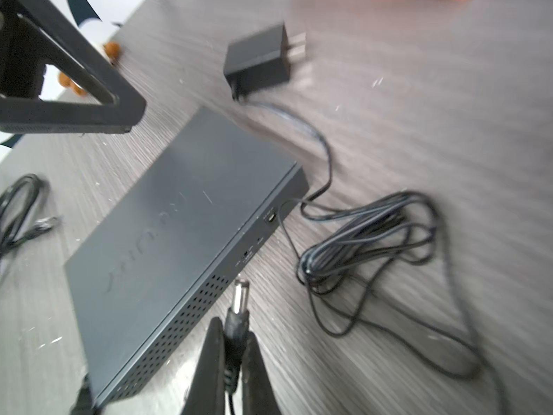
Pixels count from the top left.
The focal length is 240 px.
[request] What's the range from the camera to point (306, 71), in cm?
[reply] Around 19.1 centimetres
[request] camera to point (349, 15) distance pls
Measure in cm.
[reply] Around 20.0 centimetres
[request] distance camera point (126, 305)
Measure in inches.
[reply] Around 5.0 inches
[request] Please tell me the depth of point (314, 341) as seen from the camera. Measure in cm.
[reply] Around 11.7 centimetres
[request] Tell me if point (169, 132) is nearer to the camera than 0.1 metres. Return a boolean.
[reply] False
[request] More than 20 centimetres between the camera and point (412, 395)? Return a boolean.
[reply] False
